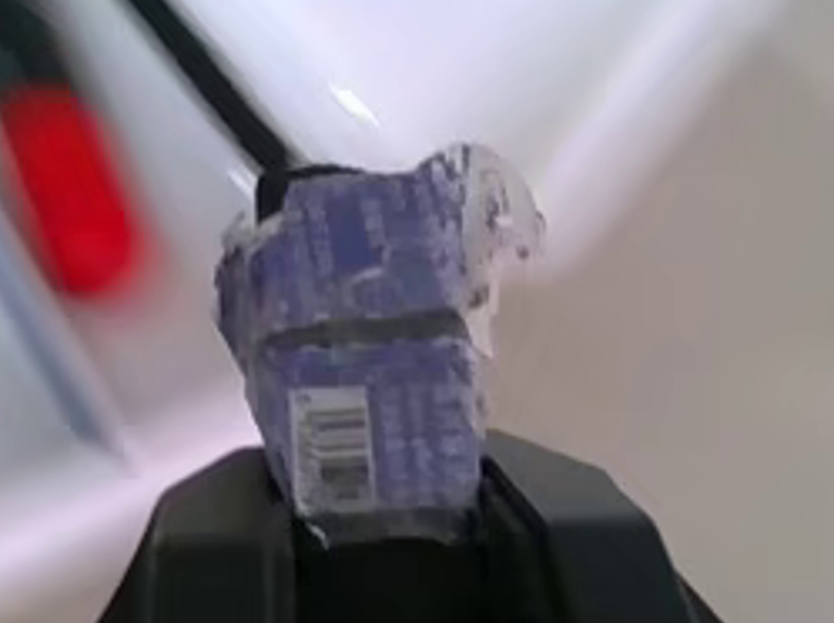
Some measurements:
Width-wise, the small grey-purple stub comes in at 1.9 centimeters.
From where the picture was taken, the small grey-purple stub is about 8.5 centimeters away.
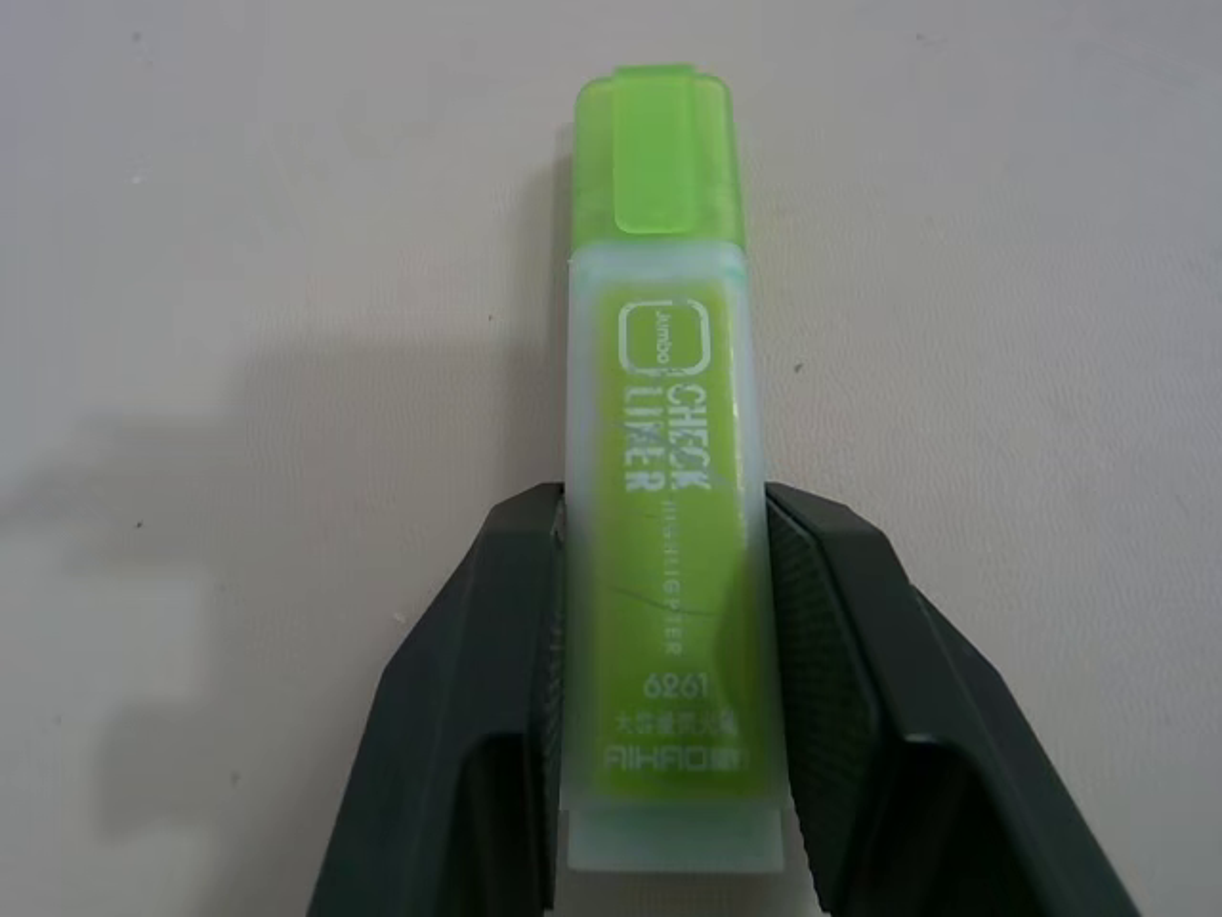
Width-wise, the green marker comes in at 2.4 centimeters.
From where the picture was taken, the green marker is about 8.8 centimeters away.
